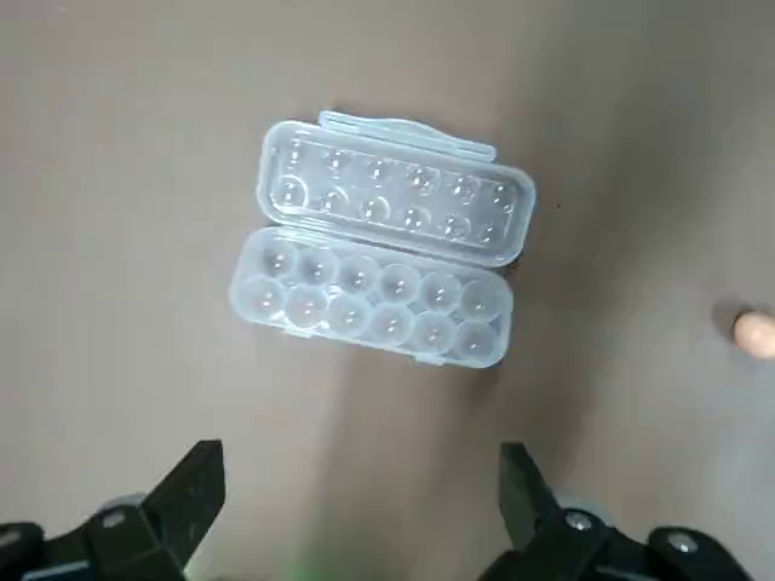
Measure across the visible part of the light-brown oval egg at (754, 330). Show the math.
Actual size ≈ 5.1 cm
Edges: (754, 311), (754, 355)
Size in pixels = 355 - 311 = 44 px
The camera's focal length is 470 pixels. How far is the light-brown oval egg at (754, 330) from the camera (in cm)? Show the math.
Distance = focal length * actual size / size in pixels = 470 * 5.1 / 44 = 54.5 cm
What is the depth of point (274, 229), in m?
0.53
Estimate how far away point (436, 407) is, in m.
0.59
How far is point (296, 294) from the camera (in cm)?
53.0
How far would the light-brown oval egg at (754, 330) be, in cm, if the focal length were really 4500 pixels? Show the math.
Distance = focal length * actual size / size in pixels = 4500 * 5.1 / 44 = 521.6 cm
